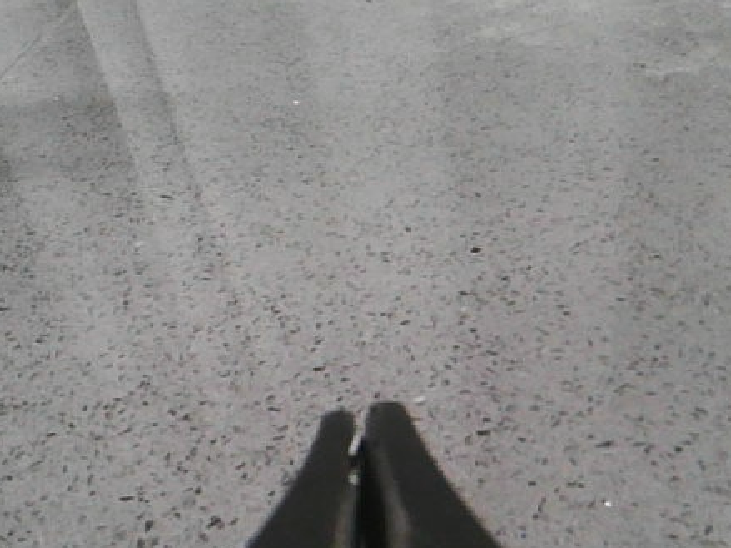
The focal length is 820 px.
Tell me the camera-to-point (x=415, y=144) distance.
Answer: around 34.2 cm
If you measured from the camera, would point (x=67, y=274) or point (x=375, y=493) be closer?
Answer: point (x=375, y=493)
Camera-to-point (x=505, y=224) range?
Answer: around 28.3 cm
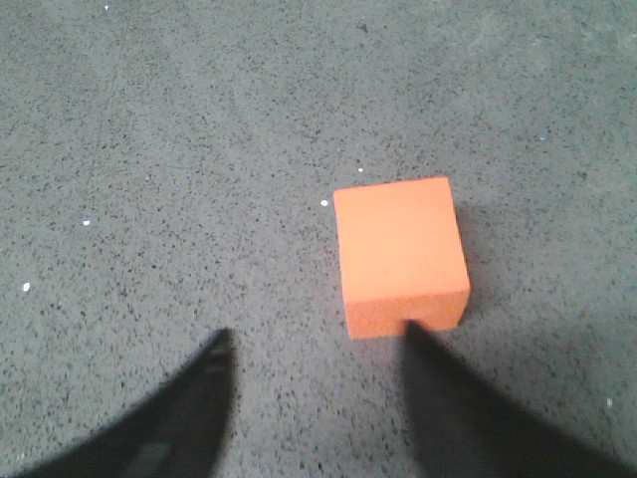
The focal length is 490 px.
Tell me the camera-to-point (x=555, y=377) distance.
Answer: around 25.7 cm
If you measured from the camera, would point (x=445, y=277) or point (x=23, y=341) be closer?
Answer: point (x=445, y=277)
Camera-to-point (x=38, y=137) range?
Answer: around 38.3 cm
